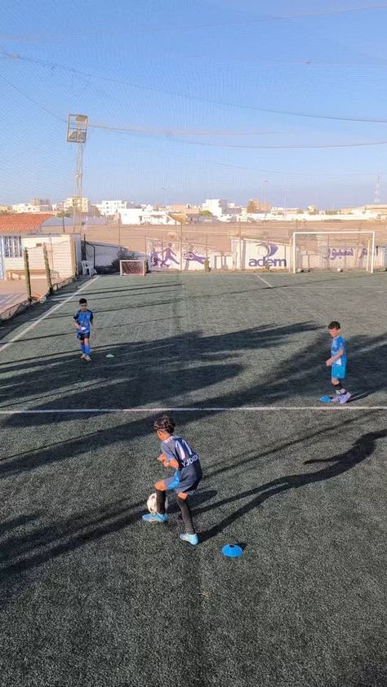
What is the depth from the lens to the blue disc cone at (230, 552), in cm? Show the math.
Edges: (221, 550), (243, 552)
Real size parallel to the image plane ≈ 24.0 cm
Size in the image = √((243 - 221)² + (552 - 550)²) = 22 px
Focal length ≈ 520 px
Distance = focal length × real size / size in the image = 520 × 24.0 / 22 = 567.3 cm
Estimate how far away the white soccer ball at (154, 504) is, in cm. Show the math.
Edges: (146, 503), (168, 503)
Real size parallel to the image plane ≈ 27.1 cm
Size in the image = 168 - 146 = 22 px
Distance = focal length × real size / size in the image = 520 × 27.1 / 22 = 640.5 cm
